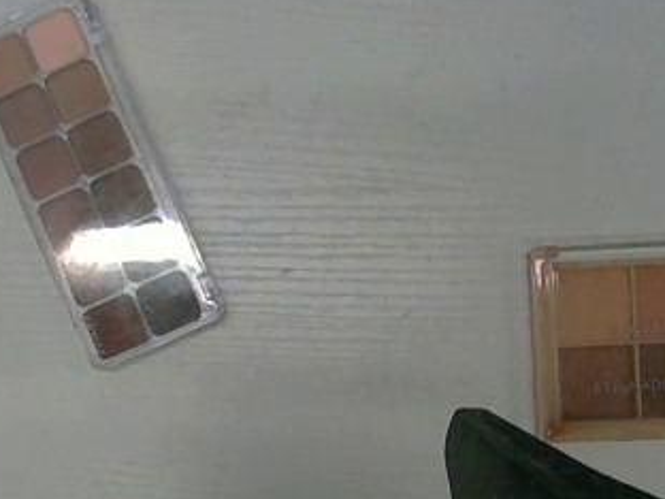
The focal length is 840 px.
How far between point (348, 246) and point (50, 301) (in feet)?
0.358

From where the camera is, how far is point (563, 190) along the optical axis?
11.94 inches

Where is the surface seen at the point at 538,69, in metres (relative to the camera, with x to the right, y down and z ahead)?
(0.071, -0.062, 0.308)

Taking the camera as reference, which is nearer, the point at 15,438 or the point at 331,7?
the point at 15,438

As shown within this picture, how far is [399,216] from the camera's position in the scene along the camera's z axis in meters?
0.300

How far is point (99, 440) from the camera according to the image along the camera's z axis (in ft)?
0.942

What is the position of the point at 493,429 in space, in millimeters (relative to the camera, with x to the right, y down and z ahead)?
(25, 28, 131)

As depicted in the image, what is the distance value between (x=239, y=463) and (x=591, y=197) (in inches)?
6.06

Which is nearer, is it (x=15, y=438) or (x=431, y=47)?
(x=15, y=438)

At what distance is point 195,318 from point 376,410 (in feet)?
0.234

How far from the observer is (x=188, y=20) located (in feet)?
1.002

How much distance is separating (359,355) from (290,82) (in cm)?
10.0

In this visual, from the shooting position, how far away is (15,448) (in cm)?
28.5

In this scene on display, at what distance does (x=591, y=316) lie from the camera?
0.964 feet

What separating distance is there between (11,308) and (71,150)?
0.200 ft

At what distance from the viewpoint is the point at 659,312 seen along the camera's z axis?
29.5 centimetres

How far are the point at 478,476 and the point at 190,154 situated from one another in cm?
19.5

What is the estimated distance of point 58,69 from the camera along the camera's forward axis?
0.980 feet

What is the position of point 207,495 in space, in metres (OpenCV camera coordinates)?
(-0.044, 0.087, 0.286)

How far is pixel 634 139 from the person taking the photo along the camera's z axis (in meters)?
0.306
